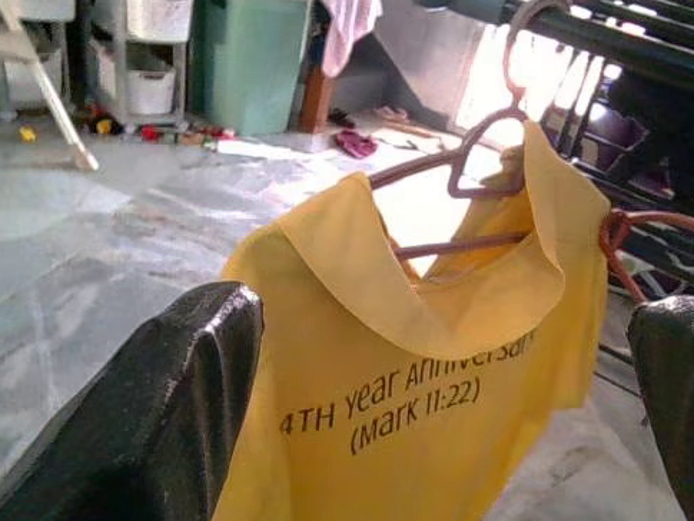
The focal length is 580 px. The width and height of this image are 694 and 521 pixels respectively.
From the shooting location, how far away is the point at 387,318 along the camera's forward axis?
33.2 cm

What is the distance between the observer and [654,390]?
0.303 feet

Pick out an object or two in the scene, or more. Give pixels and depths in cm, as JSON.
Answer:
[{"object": "yellow T-shirt", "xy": [412, 424], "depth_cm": 42.5}]

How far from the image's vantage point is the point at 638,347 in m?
0.099

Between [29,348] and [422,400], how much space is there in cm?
98.4

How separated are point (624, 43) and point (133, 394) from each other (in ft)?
1.270

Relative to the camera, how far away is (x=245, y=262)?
0.994ft

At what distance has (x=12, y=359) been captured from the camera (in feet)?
3.651

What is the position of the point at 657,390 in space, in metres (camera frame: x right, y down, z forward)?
(0.051, 0.021, 0.092)

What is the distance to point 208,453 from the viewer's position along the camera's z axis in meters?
0.077

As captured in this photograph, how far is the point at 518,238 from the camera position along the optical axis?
1.296 feet

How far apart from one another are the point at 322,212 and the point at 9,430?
0.933 m

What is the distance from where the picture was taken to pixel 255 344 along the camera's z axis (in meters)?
0.099

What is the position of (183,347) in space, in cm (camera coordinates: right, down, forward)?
(-2.0, 1.1, 7.4)

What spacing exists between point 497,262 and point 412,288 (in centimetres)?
7.7

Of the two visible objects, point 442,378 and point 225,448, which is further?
point 442,378

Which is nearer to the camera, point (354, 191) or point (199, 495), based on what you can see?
point (199, 495)
